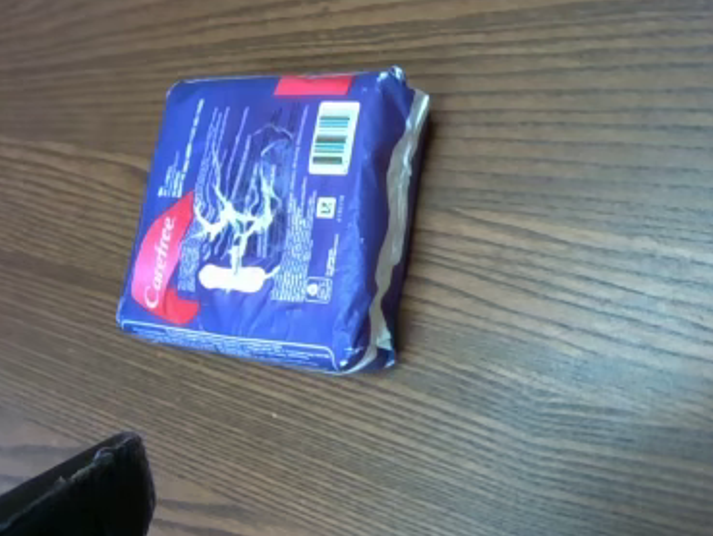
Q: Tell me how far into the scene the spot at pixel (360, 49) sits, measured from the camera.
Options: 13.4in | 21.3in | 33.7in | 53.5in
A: 13.4in
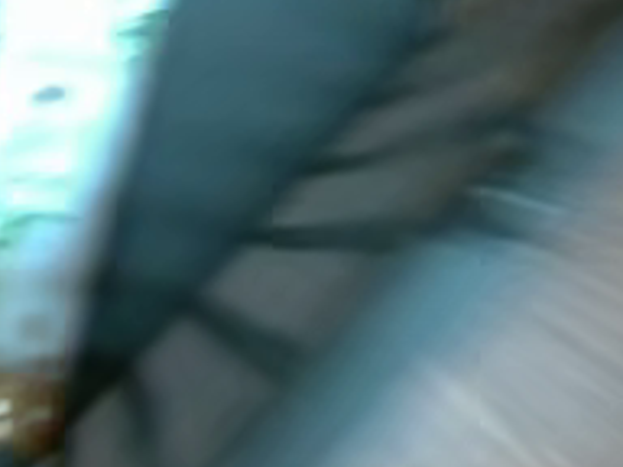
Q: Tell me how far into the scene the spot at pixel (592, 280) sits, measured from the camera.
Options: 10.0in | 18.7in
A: 18.7in
